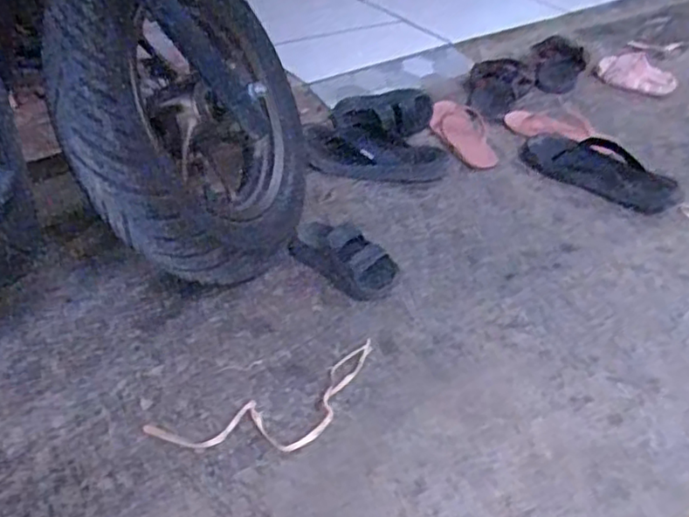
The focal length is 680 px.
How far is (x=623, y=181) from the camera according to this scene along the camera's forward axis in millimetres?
1237

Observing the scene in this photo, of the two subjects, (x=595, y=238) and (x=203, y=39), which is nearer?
(x=203, y=39)

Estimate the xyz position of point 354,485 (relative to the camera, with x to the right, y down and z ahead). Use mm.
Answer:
(12, 250, 741)

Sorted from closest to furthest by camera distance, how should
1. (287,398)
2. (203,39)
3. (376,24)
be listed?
(287,398) → (203,39) → (376,24)

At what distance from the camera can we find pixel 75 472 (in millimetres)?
749

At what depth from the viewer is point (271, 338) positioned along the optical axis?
92.1 centimetres

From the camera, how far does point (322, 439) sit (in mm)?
788

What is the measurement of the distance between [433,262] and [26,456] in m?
0.618

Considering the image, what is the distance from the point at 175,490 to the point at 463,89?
1092 millimetres

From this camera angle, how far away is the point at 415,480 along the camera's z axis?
29.31 inches

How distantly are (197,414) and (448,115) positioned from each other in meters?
0.848

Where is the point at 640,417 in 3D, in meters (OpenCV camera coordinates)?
(0.360, 0.193, 0.822)

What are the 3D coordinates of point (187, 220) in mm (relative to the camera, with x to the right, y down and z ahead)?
(-190, -46, 816)

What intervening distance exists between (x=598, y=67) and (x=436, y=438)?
44.53 inches

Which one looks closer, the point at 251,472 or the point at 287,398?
the point at 251,472

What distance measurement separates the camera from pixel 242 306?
96.9cm

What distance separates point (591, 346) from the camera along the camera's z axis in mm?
908

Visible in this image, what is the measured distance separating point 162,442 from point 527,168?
0.847 meters

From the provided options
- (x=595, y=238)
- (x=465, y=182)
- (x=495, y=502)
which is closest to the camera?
(x=495, y=502)

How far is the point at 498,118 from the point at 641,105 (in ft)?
1.099

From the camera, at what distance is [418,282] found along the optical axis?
1.015 m

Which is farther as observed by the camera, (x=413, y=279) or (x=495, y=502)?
(x=413, y=279)

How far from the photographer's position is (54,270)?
99.9 cm
